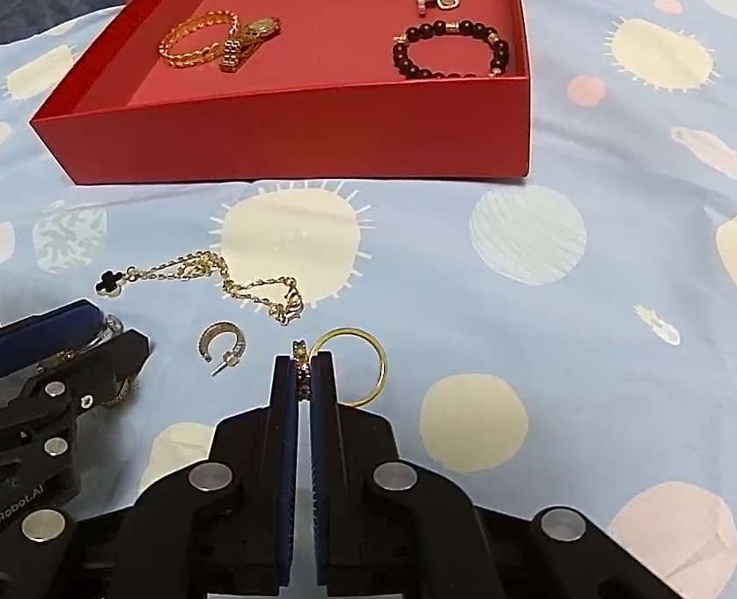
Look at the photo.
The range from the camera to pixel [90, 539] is 7 cm.
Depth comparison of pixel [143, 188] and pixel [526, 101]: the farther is pixel [143, 188].
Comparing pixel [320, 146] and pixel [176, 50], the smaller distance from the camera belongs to pixel [320, 146].
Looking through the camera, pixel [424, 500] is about 8 cm away.
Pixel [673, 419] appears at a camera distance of 16 cm.
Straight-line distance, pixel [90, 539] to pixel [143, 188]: 22 cm.
